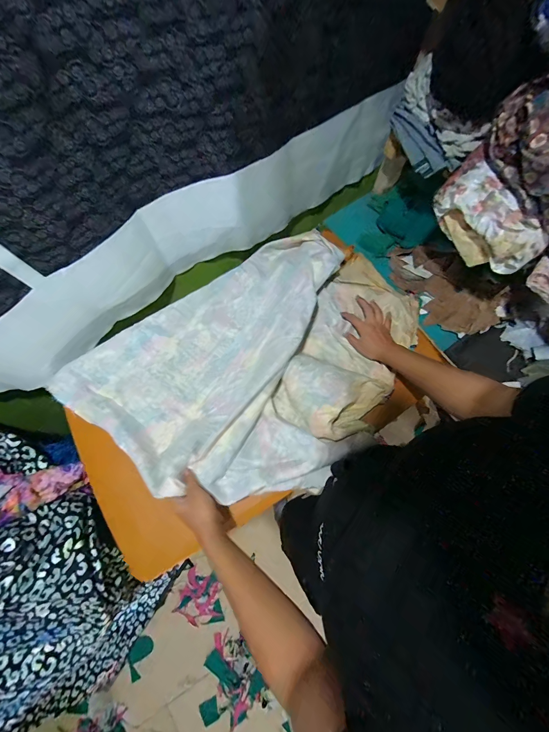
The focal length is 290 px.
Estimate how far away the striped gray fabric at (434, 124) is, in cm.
59.0
